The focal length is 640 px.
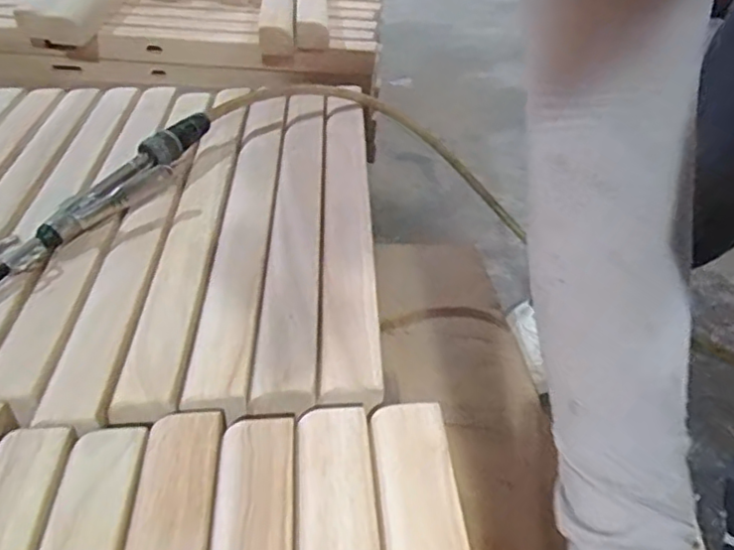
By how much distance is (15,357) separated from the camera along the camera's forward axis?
0.378 m

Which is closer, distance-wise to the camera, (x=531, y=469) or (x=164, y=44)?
(x=531, y=469)

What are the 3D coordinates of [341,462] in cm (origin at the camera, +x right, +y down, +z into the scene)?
(-1.3, 9.6, 32.8)

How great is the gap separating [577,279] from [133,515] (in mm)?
232

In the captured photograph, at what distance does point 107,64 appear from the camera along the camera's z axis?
2.543ft

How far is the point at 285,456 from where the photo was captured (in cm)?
33.1

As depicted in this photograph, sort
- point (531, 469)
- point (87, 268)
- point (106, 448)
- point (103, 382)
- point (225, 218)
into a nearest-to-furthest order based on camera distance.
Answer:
point (106, 448) < point (103, 382) < point (87, 268) < point (225, 218) < point (531, 469)

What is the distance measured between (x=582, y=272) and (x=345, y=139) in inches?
15.09

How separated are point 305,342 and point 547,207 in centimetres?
18.1

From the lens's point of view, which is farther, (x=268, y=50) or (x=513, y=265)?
(x=513, y=265)

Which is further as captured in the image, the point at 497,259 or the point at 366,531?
the point at 497,259

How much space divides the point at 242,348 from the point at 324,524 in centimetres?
12.8

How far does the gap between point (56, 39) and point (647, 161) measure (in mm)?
710

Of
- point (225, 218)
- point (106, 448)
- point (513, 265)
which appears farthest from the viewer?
point (513, 265)

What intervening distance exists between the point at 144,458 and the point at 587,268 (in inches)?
9.25

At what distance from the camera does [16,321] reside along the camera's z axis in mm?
406

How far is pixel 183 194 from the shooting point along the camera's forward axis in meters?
0.520

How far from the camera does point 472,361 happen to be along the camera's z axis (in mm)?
630

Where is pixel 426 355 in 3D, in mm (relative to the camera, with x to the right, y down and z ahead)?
(58, 79, 625)

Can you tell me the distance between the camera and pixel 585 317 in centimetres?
26.1

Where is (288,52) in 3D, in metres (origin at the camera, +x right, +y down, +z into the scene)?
(-0.092, -0.261, 0.738)

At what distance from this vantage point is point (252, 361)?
0.384 metres

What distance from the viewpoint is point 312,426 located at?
1.141 feet
